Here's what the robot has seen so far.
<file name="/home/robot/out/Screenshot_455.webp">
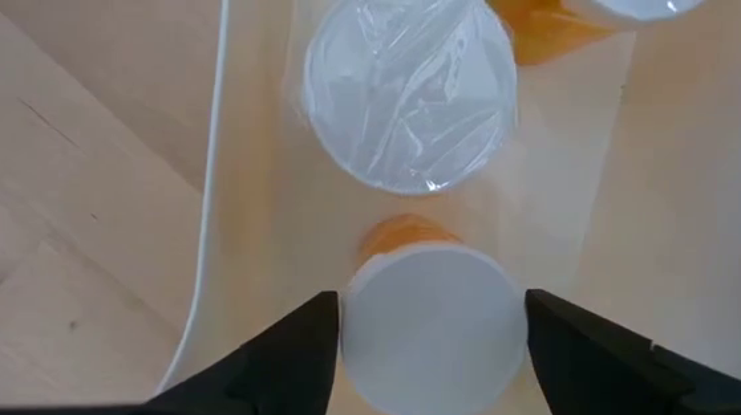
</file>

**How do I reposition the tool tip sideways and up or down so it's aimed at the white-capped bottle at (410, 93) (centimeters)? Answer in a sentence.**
The planar move that aligns the end effector with the white-capped bottle at (410, 93) is 0.8 centimetres left and 5.3 centimetres up.

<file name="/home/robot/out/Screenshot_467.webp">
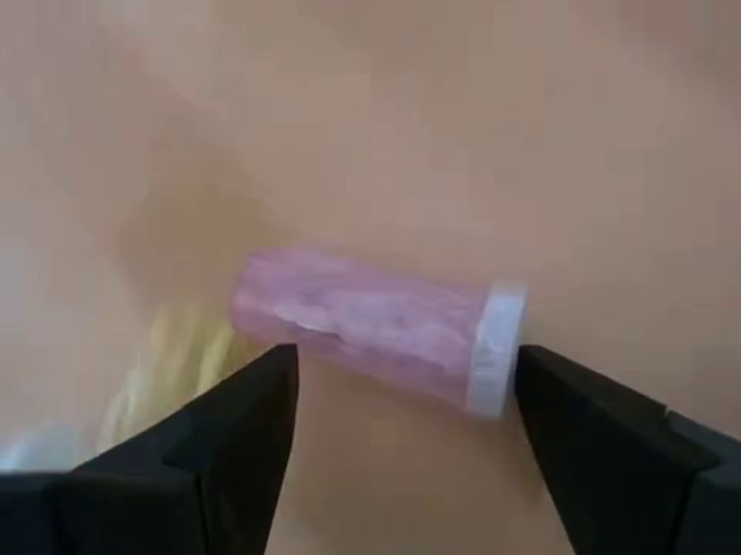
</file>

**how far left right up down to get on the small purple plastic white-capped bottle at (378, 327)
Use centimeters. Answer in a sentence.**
In its own frame, the gripper should go toward the small purple plastic white-capped bottle at (378, 327) by 0.9 centimetres left and 0.9 centimetres up.

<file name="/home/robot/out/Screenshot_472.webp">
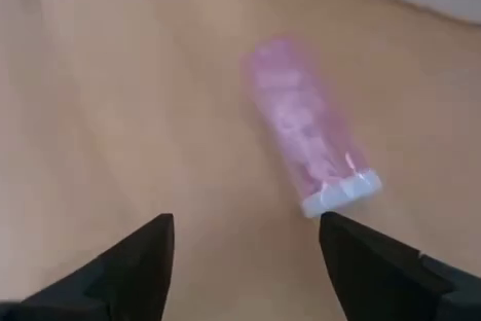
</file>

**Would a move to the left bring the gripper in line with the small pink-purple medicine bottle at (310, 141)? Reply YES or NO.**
NO

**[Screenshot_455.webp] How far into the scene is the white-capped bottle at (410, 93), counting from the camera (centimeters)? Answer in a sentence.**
Relative to the camera, the white-capped bottle at (410, 93) sits at a depth of 8.9 centimetres.

